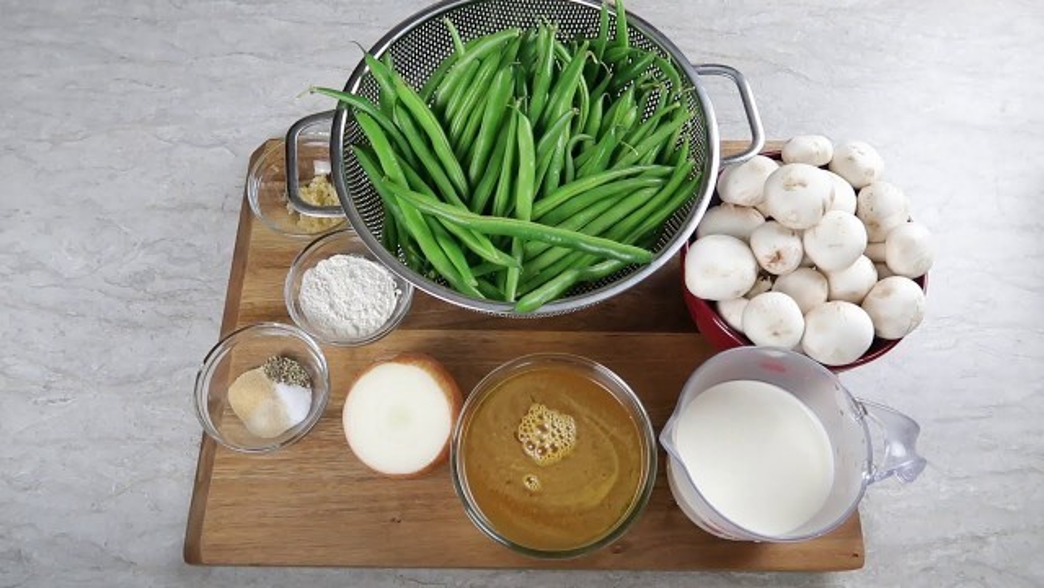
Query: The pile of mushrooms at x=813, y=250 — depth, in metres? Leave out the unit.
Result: 0.749
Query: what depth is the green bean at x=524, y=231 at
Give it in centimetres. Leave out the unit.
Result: 77.1
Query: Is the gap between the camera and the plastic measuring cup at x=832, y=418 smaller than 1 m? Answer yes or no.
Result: Yes.
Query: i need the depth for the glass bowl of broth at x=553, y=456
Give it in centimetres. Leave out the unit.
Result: 77.6
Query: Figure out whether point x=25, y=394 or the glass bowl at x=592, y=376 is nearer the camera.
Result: glass bowl at x=592, y=376
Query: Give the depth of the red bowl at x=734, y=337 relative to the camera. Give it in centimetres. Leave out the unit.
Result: 77.5
